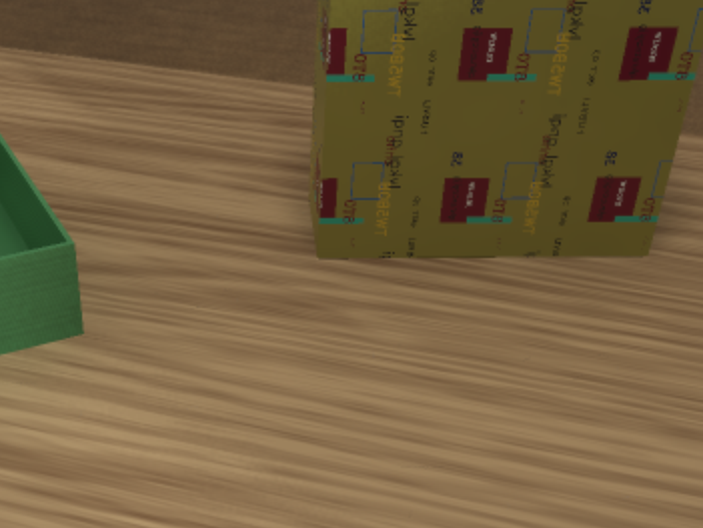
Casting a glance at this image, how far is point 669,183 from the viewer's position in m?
0.648

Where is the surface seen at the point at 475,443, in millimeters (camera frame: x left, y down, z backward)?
(-49, 72, -444)

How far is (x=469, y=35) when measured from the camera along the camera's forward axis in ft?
1.655

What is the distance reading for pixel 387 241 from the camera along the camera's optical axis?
555 millimetres

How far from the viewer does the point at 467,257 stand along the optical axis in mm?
565

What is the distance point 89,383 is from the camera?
1.510 feet

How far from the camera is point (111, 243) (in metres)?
0.560

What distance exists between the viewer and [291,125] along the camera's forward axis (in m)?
0.690

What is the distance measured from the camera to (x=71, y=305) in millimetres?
479

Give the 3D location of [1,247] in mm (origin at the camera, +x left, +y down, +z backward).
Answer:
(176, -9, -545)
